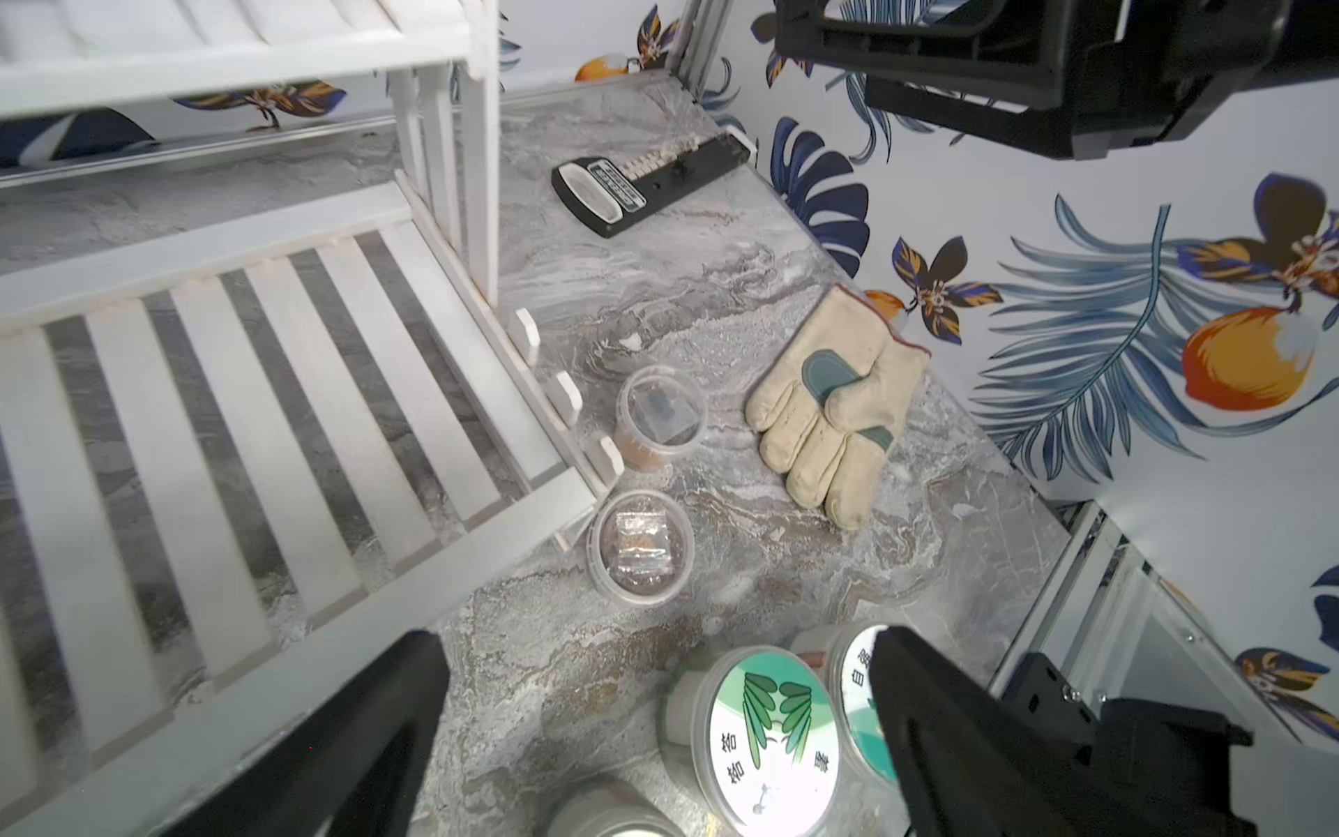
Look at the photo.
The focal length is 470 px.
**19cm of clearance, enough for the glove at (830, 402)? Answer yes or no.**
yes

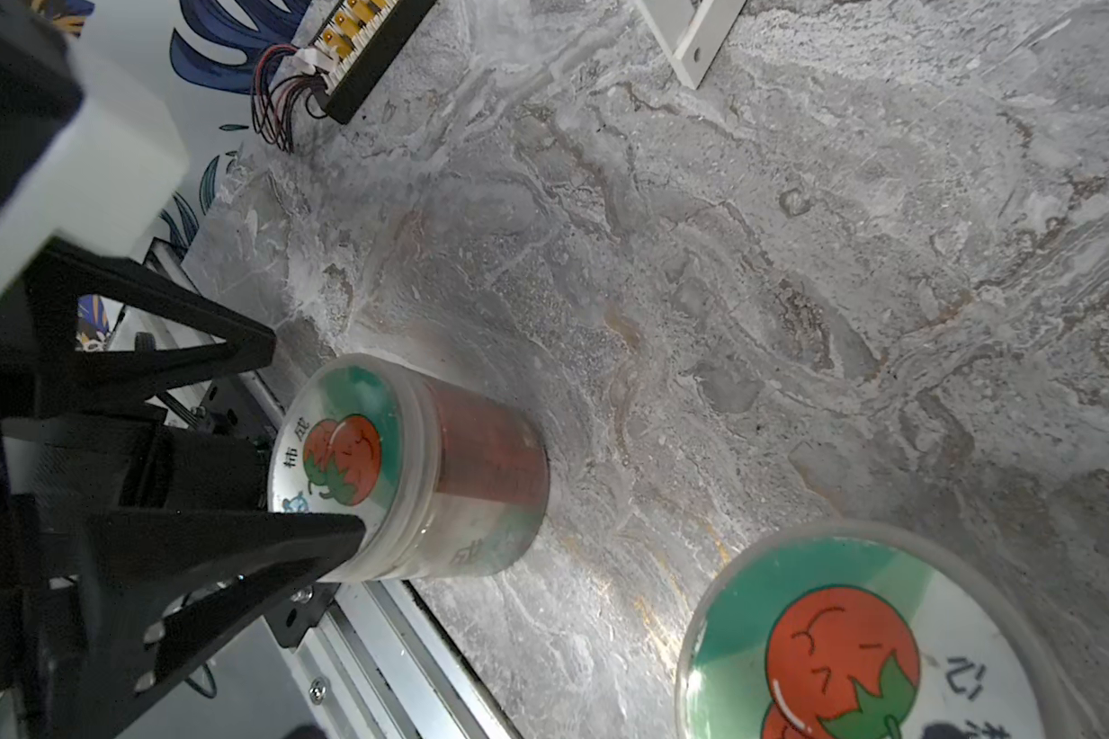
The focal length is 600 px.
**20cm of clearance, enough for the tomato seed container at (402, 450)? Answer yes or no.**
yes

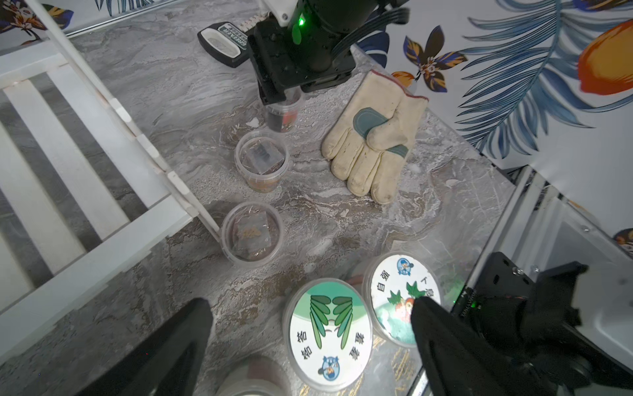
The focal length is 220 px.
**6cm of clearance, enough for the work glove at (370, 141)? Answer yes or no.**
no

